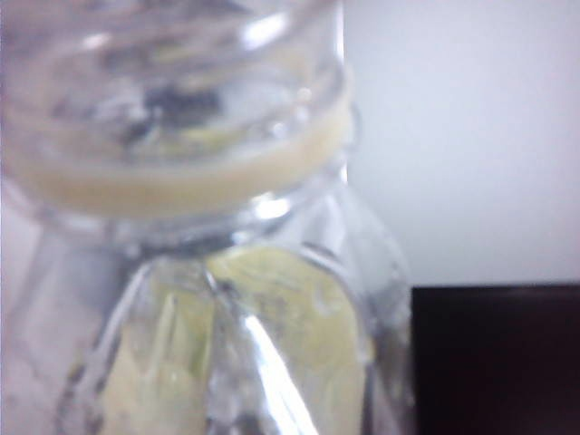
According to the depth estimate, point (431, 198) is 33.1 centimetres from the camera.
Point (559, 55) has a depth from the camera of 32.5 centimetres.
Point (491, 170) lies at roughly 32.3 centimetres from the camera.
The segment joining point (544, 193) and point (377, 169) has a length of 12.4 centimetres.
